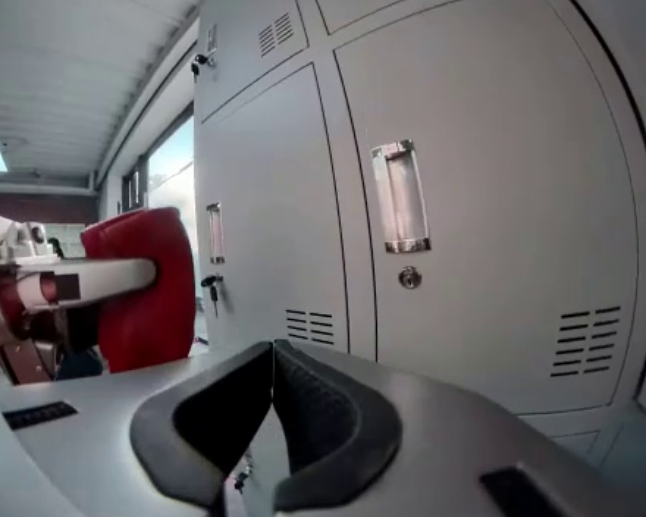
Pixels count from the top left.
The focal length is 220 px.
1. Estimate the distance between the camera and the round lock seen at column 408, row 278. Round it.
around 21 cm
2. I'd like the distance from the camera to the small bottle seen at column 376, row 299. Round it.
I can't answer that: there isn't a small bottle in the photo.
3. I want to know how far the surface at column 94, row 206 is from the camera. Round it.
around 251 cm
